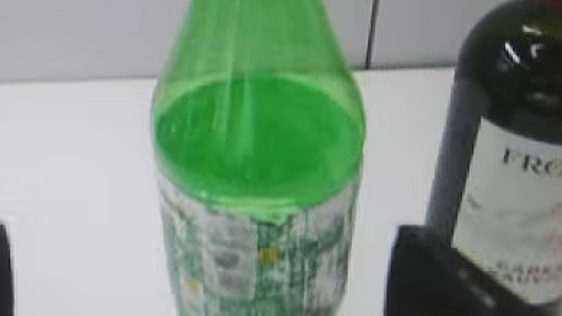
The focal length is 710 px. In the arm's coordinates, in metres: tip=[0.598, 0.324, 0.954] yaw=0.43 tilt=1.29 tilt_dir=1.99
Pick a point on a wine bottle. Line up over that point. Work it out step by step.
Wine bottle: pixel (556, 93)
Going straight down, the gripper lands: below the image
Gap right in the image ≈ 0.117 m
Gap up in the image ≈ 0.107 m
Image right, in the arm's axes = (cos(yaw), sin(yaw)) = (cos(0.43), sin(0.43)) = (0.909, 0.417)
Image up, in the arm's axes = (-sin(yaw), cos(yaw)) = (-0.417, 0.909)
Move = gap right × image right + gap up × image up = 0.117 × (0.909, 0.417) + 0.107 × (-0.417, 0.909) = (0.062, 0.146) m
New position = tip + move = (0.598, 0.324) + (0.062, 0.146) = (0.660, 0.470) m
Distance to move = √(0.062² + 0.146²) = 0.159 m
Lined up before the move (within 0.02 m)? 0.159 ≥ 0.02, so no
